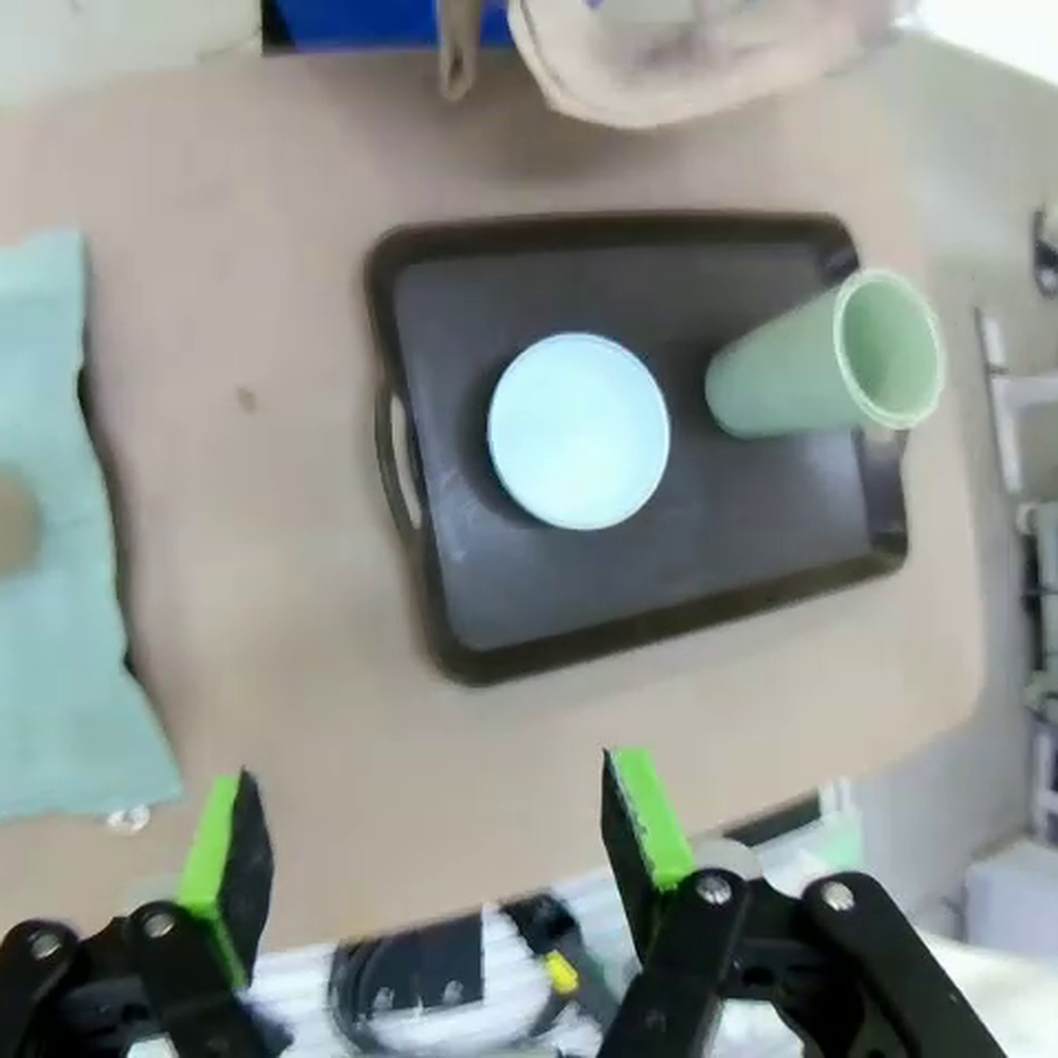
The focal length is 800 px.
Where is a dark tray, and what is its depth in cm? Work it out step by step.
Pixel: (739, 552)
Edges: (579, 216), (689, 629)
Apparent size = sqrt((689 - 579)**2 + (629 - 216)**2) = 427 px
True size ~ 29.0 cm
Distance from the camera = focal length * true size / apparent size = 800 * 29.0 / 427 = 54.3 cm
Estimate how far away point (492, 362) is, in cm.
50.8
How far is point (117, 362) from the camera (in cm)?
44.4
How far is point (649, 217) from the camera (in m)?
0.514
